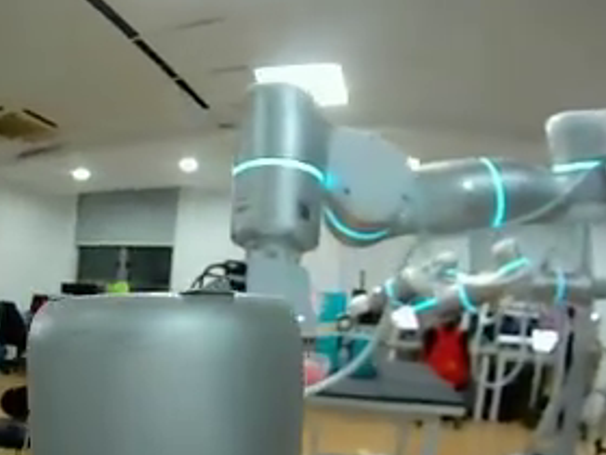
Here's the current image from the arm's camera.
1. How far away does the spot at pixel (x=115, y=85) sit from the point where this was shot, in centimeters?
317.3 centimeters.
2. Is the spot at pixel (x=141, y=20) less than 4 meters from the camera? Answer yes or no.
Yes.
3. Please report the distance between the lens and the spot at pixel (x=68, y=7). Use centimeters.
217.1 centimeters.
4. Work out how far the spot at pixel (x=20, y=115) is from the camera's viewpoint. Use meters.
3.430 meters.
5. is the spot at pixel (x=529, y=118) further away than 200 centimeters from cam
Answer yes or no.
Yes.
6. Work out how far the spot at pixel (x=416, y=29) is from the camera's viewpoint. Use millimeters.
2547 millimeters.
